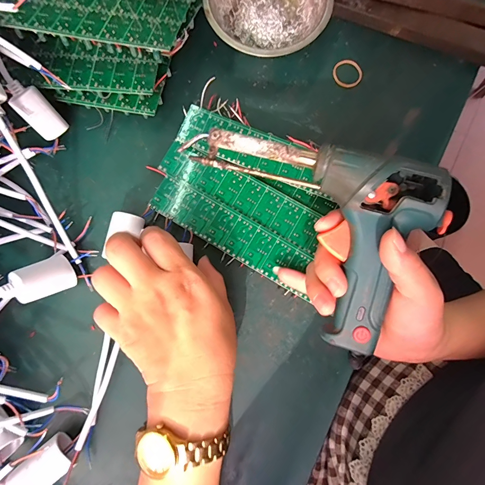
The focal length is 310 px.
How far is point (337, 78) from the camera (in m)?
0.34
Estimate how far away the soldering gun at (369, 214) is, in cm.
23.9
